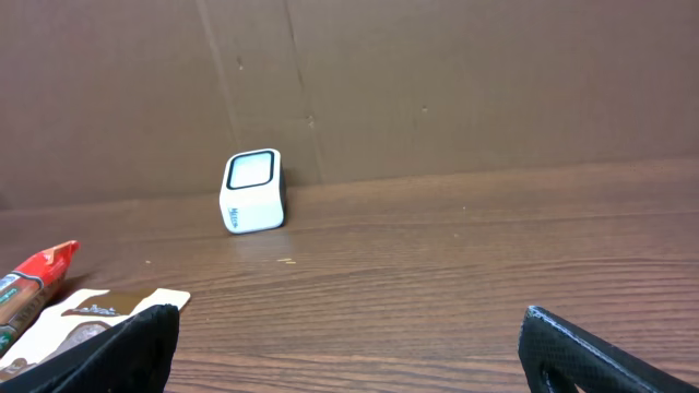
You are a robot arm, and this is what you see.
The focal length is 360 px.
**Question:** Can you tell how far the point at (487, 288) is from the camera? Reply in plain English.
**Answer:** The point at (487, 288) has a depth from the camera of 35.1 centimetres.

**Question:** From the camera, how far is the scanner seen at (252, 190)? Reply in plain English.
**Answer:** The camera sees the scanner seen at (252, 190) at a depth of 51.6 centimetres.

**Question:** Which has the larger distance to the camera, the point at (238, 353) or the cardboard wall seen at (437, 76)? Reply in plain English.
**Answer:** Between the point at (238, 353) and the cardboard wall seen at (437, 76), the object deeper in the scene is the cardboard wall seen at (437, 76).

